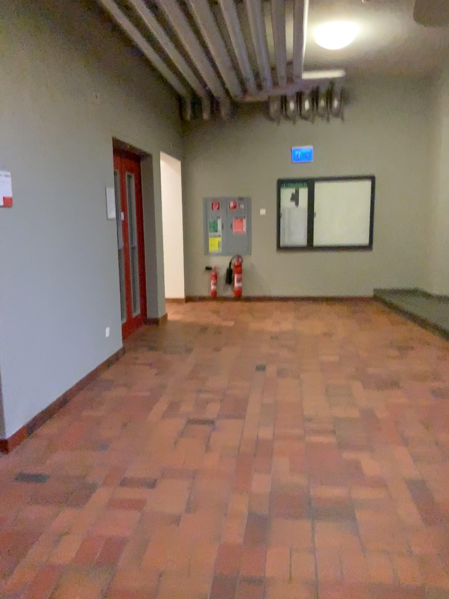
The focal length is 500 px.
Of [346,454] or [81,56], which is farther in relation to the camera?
[81,56]

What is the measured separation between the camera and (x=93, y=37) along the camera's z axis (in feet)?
14.1

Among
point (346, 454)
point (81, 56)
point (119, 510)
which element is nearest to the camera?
point (119, 510)

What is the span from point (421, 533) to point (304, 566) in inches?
24.0

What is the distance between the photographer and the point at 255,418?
11.8 feet

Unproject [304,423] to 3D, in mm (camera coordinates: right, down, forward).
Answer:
(568, 921, 3518)

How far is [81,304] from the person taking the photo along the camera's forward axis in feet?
13.7

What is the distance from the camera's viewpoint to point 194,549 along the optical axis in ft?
7.11

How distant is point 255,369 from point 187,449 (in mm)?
1760

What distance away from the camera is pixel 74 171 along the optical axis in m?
3.97

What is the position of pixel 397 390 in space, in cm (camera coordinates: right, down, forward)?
(146, 82, 419)

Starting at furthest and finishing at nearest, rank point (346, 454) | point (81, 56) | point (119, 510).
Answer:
point (81, 56), point (346, 454), point (119, 510)

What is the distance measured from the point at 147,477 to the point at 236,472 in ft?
1.64

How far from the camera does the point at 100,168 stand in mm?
4559

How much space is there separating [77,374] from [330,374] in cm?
226

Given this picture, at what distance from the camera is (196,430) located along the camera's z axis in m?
3.41

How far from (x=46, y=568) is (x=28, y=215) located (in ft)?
6.86

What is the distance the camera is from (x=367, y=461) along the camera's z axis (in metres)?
2.95

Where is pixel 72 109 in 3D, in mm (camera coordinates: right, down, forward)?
(-1188, -1438, 3922)

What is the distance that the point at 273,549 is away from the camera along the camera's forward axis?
2162 mm

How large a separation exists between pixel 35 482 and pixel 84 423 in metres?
0.78

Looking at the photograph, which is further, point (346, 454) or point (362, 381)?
point (362, 381)
